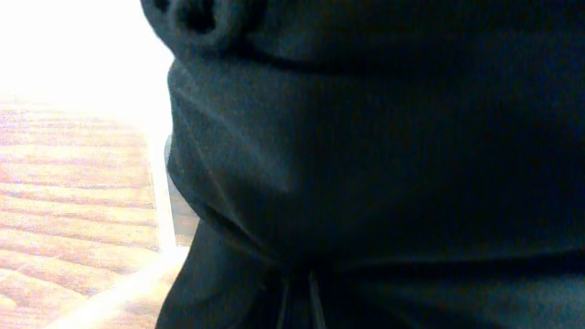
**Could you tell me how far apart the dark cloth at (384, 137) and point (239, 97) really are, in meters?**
0.065 m.

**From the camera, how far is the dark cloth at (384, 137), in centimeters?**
12.5 cm.

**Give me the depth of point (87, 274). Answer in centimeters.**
16.6 cm.

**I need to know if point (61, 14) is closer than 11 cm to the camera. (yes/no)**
No.

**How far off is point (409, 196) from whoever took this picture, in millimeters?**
125 mm.

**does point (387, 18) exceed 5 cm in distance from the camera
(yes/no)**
Yes.

